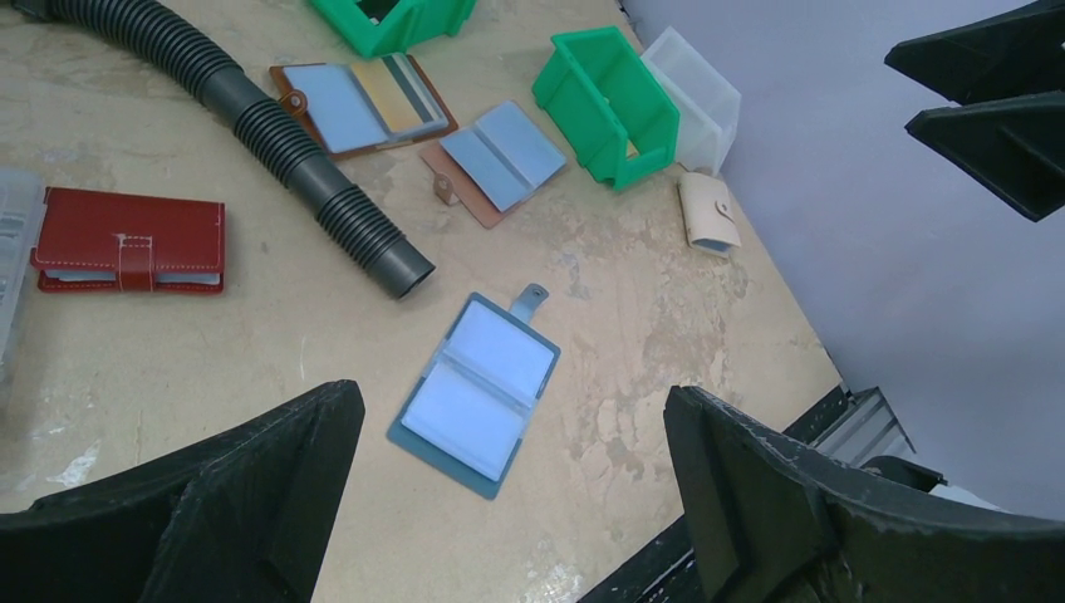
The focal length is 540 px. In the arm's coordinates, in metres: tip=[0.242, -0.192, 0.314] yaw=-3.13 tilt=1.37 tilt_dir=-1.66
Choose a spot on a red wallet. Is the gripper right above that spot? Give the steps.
Red wallet: pixel (123, 241)
Going straight down, the gripper lands at: (333, 521)
Gap right in the image ≈ -0.173 m
Gap up in the image ≈ 0.160 m
Image right, in the arm's axes = (cos(yaw), sin(yaw)) = (cos(-3.13), sin(-3.13)) = (-1.000, -0.012)
Image up, in the arm's axes = (-sin(yaw), cos(yaw)) = (0.012, -1.000)
Move = gap right · image right + gap up · image up = -0.173 · (-1.000, -0.012) + 0.160 · (0.012, -1.000) = (0.175, -0.158) m
Target = tip + move = (0.242, -0.192) + (0.175, -0.158) = (0.417, -0.350) m
Distance to move = √(0.175² + (-0.158)²) = 0.236 m
Lined up (within 0.02 m)? 0.236 ≥ 0.02, so no
